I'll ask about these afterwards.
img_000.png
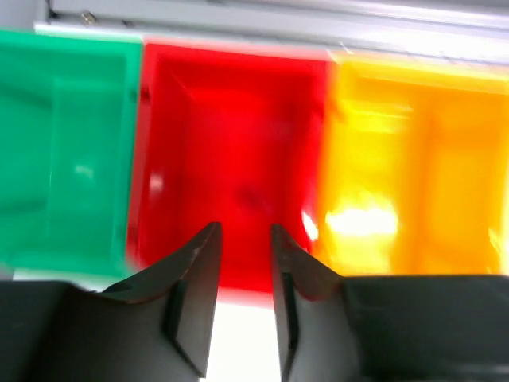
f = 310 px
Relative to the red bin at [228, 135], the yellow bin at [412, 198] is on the right in the image.
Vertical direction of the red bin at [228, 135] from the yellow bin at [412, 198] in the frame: up
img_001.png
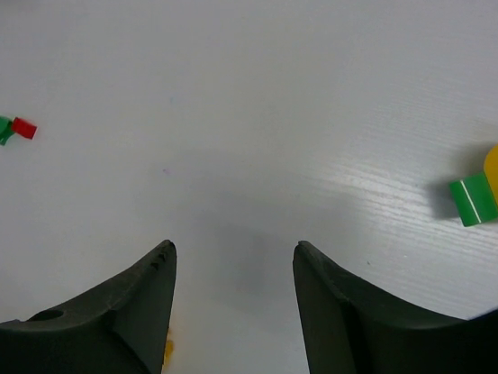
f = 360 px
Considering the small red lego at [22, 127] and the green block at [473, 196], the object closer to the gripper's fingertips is the green block.
